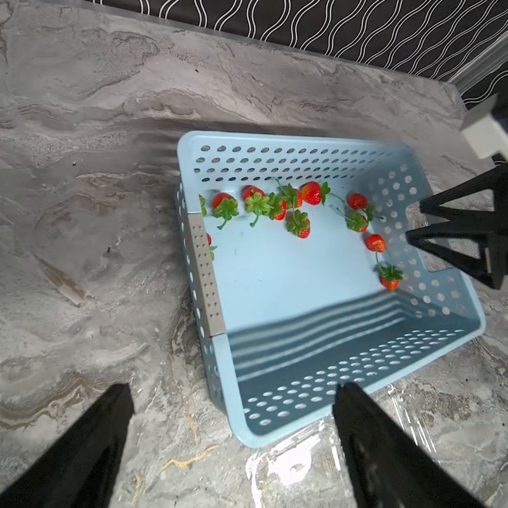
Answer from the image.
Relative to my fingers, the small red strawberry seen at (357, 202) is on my right.
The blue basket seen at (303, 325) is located twenty-two centimetres from the end effector's fingertips.
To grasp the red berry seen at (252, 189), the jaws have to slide right.
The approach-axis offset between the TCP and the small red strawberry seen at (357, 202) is thirty centimetres.
